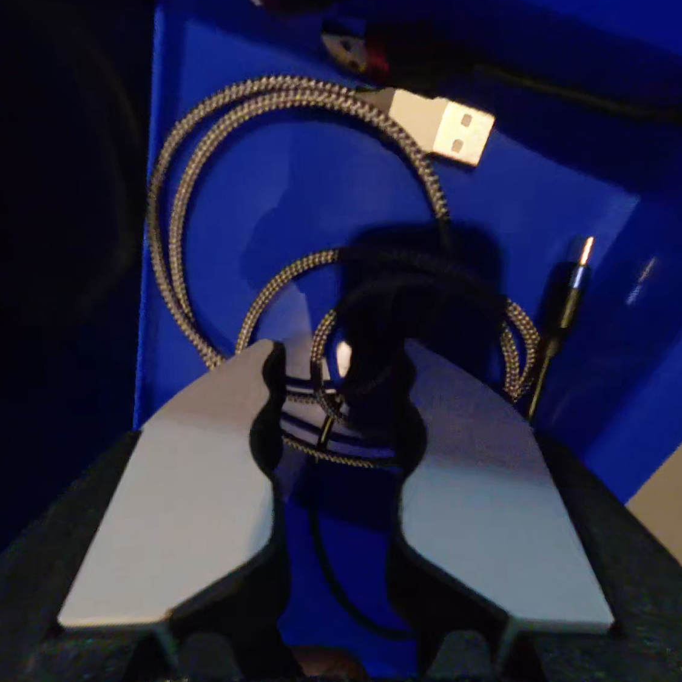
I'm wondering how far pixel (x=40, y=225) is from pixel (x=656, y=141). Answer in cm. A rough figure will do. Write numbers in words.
fourteen centimetres

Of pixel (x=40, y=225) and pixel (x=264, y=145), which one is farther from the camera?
pixel (x=264, y=145)

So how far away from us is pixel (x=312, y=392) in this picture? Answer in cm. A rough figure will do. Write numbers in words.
seventeen centimetres

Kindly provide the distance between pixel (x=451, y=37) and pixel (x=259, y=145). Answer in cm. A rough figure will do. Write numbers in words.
five centimetres

